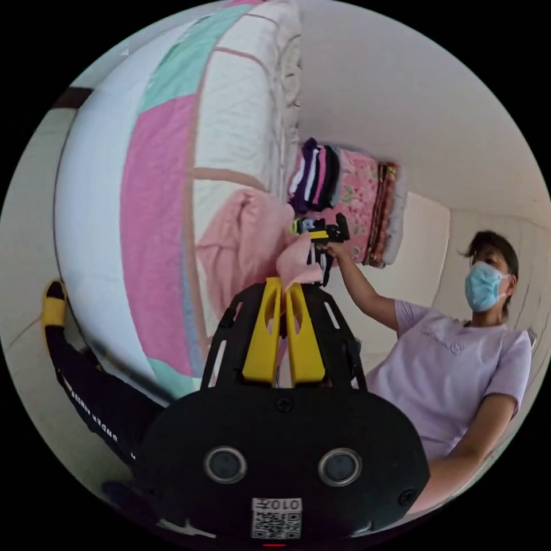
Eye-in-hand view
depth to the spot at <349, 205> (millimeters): 988
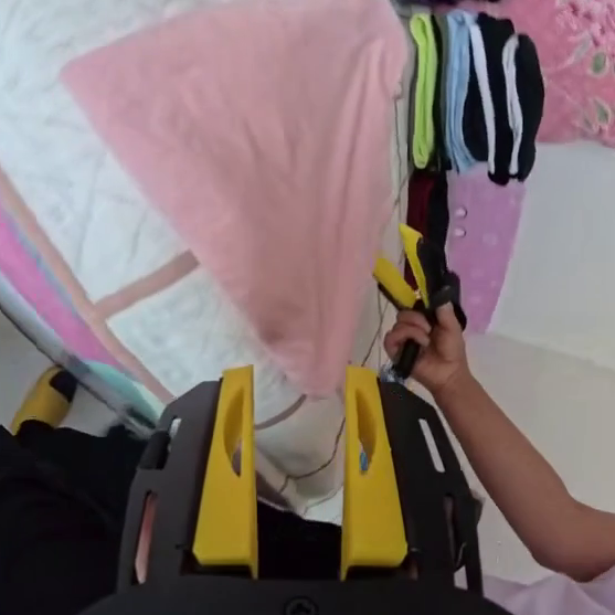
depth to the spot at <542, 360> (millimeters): 1693
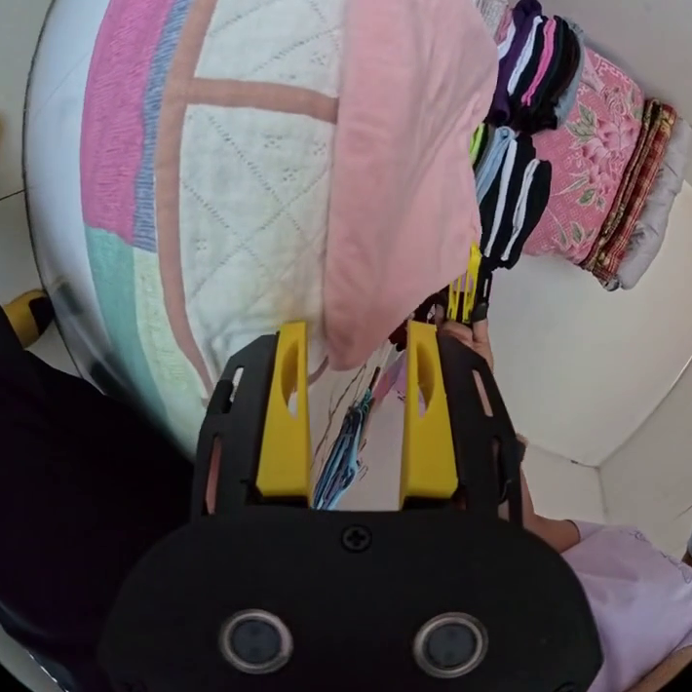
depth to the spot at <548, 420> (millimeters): 1763
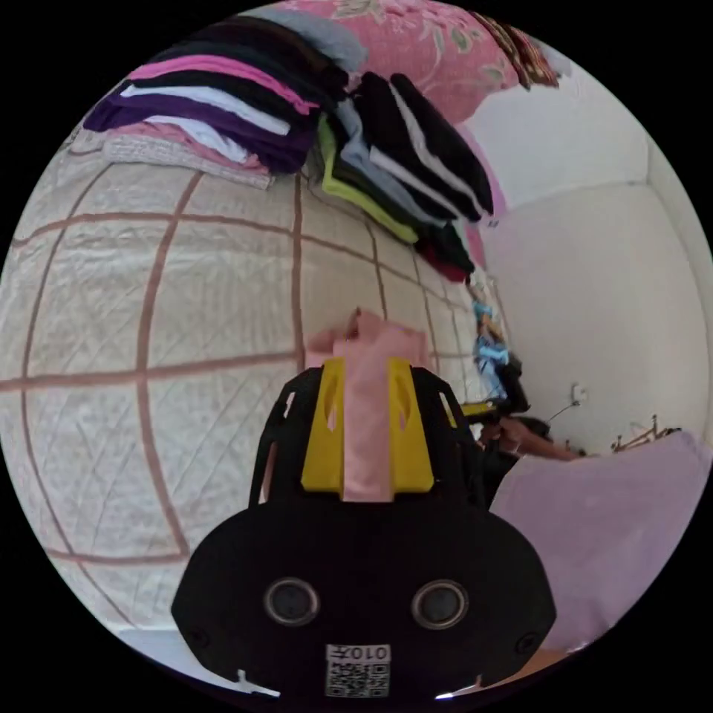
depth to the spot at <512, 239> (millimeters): 1275
